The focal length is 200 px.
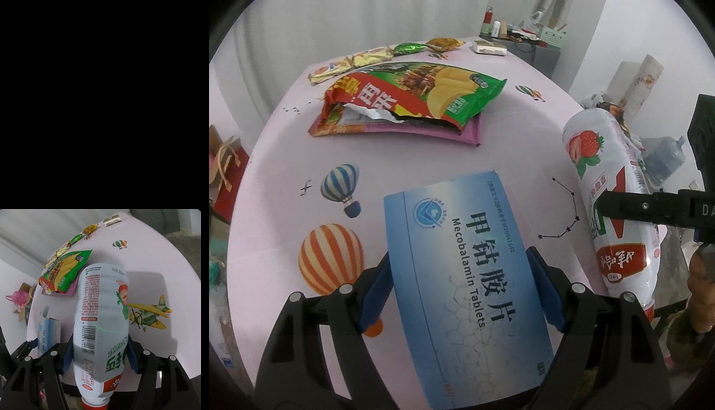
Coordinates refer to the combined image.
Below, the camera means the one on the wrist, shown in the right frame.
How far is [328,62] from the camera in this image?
0.338 m

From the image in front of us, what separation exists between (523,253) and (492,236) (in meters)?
0.018

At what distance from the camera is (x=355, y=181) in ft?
0.503

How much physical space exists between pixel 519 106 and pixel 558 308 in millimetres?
255

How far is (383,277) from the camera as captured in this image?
0.085 metres

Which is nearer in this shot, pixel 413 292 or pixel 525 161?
pixel 413 292

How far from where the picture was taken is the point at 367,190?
150 mm

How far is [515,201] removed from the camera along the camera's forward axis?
0.161 meters

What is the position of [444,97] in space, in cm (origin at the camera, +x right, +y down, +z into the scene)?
(-1.9, -10.1, 16.9)

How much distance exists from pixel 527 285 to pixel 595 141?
123mm

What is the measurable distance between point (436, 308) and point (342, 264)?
0.085 meters

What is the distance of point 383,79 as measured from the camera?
0.505 feet

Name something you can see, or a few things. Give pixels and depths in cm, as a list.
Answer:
- table [509, 139]: 20.1 cm
- pill box [462, 277]: 8.7 cm

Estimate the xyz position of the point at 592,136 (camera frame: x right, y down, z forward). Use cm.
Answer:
(10.6, -5.3, 12.7)

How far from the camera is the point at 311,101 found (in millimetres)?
219

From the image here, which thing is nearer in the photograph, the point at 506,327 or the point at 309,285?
the point at 506,327

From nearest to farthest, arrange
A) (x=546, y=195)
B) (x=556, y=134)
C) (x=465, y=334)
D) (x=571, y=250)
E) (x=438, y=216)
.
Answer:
(x=465, y=334), (x=438, y=216), (x=571, y=250), (x=546, y=195), (x=556, y=134)

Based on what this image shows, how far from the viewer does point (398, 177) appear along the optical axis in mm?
160
